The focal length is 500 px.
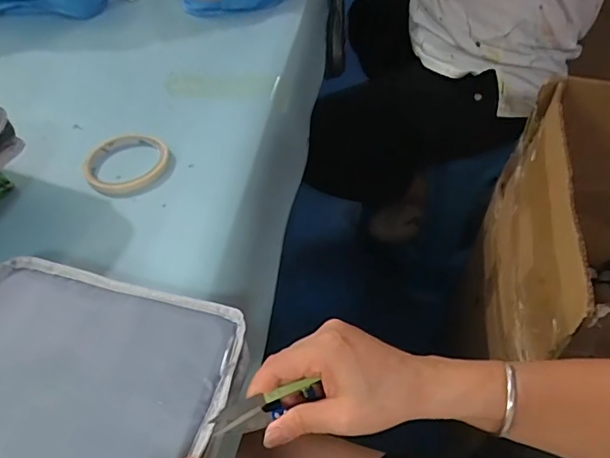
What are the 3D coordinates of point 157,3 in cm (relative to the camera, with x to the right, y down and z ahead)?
(-22.4, -34.2, 76.3)

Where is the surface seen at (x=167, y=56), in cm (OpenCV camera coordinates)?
(-18.1, -22.7, 66.1)

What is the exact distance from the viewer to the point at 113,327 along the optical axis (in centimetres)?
38.9

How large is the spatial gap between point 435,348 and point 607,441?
0.945 meters

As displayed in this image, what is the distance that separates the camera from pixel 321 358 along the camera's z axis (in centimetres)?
34.3

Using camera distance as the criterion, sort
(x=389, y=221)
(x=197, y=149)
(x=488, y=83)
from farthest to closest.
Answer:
(x=389, y=221) → (x=488, y=83) → (x=197, y=149)

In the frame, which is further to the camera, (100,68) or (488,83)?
(488,83)

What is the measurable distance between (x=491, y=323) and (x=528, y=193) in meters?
0.187

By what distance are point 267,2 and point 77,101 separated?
30.6cm

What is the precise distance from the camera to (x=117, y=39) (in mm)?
694

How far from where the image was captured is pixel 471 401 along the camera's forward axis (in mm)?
350

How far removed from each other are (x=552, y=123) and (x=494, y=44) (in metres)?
0.208

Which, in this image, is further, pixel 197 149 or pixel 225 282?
pixel 197 149

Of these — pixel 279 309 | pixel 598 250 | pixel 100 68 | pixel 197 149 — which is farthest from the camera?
pixel 279 309

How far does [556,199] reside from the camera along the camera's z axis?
0.587m

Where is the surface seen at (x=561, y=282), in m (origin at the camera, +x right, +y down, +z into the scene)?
(0.274, 0.058, 0.535)

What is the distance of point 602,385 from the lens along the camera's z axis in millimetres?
359

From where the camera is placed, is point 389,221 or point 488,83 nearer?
point 488,83

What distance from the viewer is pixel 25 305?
0.396 m

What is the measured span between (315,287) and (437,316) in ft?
1.025

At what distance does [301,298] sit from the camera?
4.290ft

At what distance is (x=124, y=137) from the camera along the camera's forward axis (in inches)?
22.29

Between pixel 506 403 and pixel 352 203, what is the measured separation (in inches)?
30.29
